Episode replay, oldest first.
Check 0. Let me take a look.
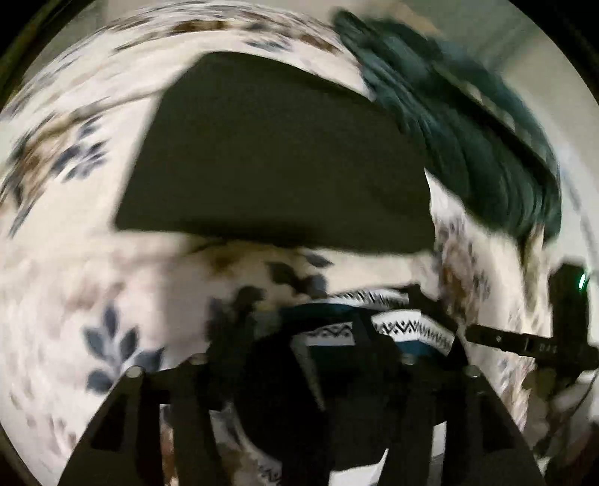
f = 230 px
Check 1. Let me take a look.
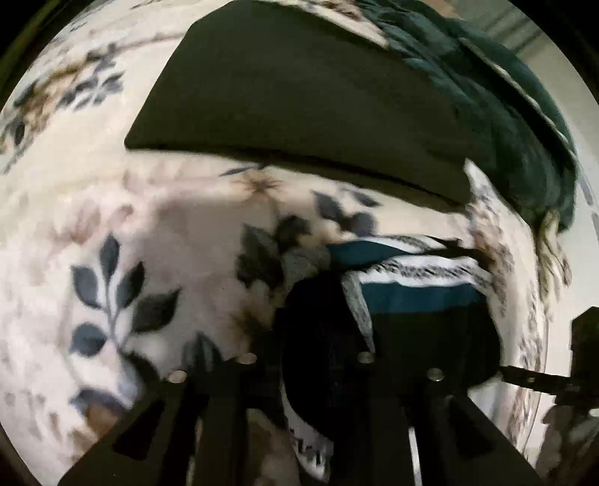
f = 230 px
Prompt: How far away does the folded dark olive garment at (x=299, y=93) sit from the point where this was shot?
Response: 12.1 cm

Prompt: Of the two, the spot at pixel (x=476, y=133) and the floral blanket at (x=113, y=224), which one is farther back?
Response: the spot at pixel (x=476, y=133)

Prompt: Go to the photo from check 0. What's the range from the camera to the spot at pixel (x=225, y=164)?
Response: 15.6 cm

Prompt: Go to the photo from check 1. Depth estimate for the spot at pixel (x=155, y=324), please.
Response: 8.5 cm

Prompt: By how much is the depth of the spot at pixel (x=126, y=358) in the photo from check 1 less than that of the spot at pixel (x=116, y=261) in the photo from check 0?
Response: 4.4 cm

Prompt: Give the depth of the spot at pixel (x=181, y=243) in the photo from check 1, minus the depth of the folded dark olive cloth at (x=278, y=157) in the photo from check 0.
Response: -6.9 cm

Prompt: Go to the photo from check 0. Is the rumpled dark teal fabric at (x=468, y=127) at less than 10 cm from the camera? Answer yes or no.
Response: no

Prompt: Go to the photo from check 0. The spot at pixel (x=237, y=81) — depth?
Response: 18.1 cm

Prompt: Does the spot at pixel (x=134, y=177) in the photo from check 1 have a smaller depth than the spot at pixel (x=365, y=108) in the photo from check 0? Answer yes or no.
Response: yes

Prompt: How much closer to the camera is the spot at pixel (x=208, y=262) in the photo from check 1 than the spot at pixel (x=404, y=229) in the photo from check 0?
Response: 10.5 cm

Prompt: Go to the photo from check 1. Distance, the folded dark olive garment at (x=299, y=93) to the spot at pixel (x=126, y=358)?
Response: 18.1 cm

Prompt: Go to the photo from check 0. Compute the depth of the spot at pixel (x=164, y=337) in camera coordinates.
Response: 11.9 cm

